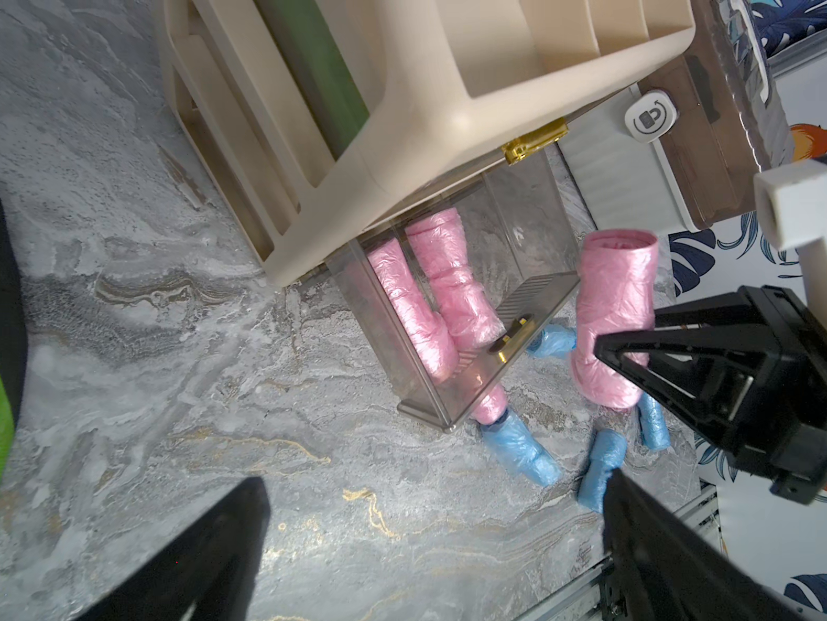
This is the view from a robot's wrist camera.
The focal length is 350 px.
Question: Along the hand's own axes, what displacement gets it to the pink roll at x=619, y=254, in millimetres?
Answer: Right: 122 mm, up: 5 mm and forward: 162 mm

